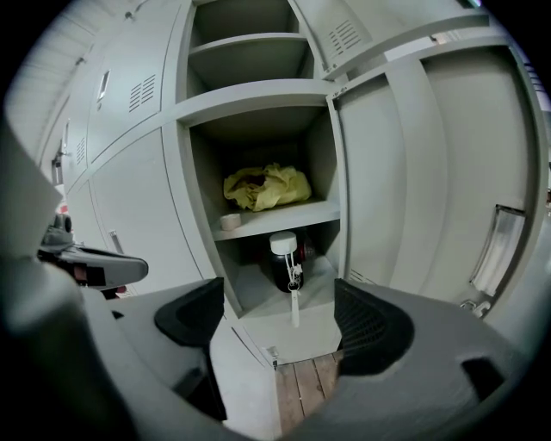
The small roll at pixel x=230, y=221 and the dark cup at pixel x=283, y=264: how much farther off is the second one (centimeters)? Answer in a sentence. In this image, the dark cup at pixel x=283, y=264 is behind the small roll at pixel x=230, y=221 by roughly 4.3cm.
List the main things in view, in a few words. grey lockers, crumpled yellow material, small pinkish roll, dark bottle with white lid, gripper jaws, wooden floor
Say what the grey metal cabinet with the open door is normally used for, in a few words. storing belongings
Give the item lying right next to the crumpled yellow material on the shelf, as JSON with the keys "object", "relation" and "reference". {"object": "small pale pink roll", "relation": "next to", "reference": "crumpled yellow material"}
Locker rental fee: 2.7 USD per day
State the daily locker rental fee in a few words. 2.7 USD per day
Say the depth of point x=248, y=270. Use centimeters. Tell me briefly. Point x=248, y=270 lies at roughly 43.9cm from the camera.
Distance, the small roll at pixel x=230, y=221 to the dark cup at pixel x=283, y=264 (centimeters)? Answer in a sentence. The dark cup at pixel x=283, y=264 lies at a distance from the small roll at pixel x=230, y=221 of about 15.7cm.
